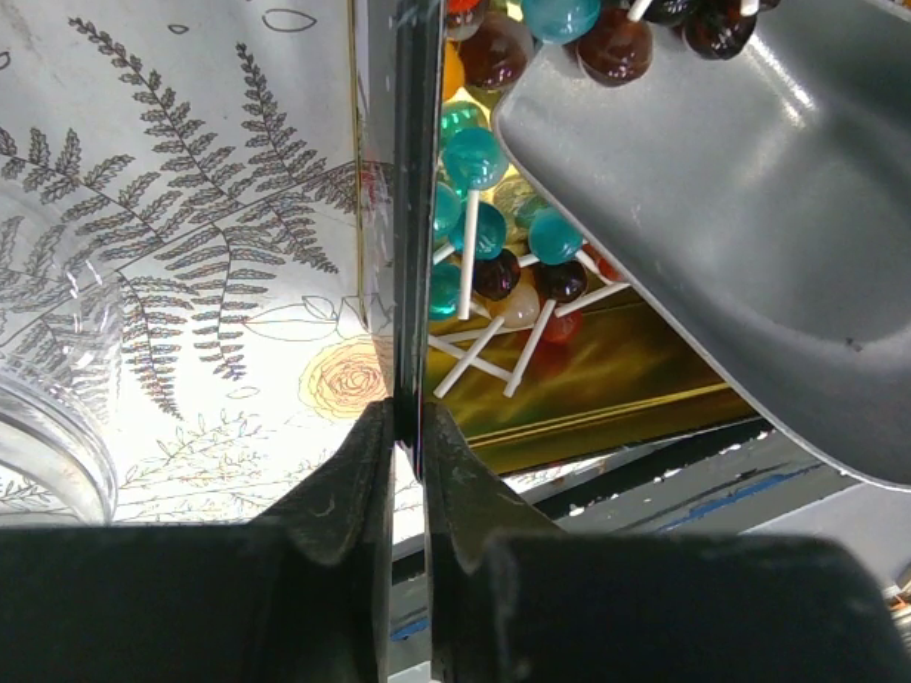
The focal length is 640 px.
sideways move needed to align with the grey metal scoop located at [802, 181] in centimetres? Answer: 9.4 centimetres to the right
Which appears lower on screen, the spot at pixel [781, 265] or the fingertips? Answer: the fingertips
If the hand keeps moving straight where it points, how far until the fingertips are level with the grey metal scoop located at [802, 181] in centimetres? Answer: around 4.4 centimetres
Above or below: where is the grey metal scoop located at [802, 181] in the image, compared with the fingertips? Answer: above
